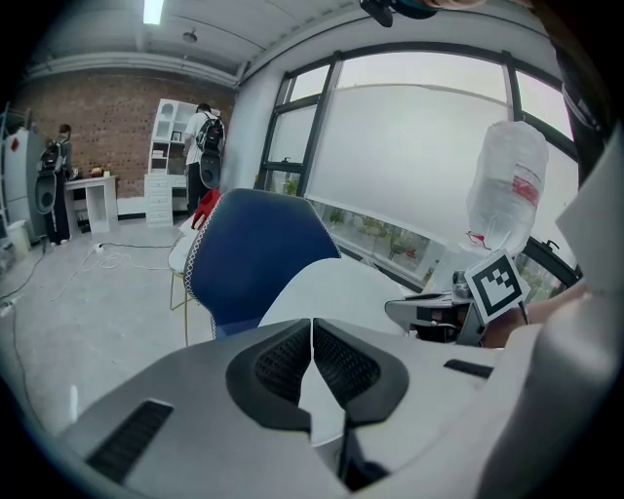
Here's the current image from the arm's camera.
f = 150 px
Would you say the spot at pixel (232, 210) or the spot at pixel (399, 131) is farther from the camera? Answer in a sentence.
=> Comparing the spot at pixel (399, 131) and the spot at pixel (232, 210), the more distant object is the spot at pixel (399, 131).
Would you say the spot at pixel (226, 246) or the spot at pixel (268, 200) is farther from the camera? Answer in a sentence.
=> Comparing the spot at pixel (268, 200) and the spot at pixel (226, 246), the more distant object is the spot at pixel (268, 200).
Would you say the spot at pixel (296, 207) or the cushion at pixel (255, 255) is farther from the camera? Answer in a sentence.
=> Comparing the cushion at pixel (255, 255) and the spot at pixel (296, 207), the more distant object is the spot at pixel (296, 207).
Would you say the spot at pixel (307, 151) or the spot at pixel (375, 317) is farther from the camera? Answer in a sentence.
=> Comparing the spot at pixel (375, 317) and the spot at pixel (307, 151), the more distant object is the spot at pixel (307, 151).
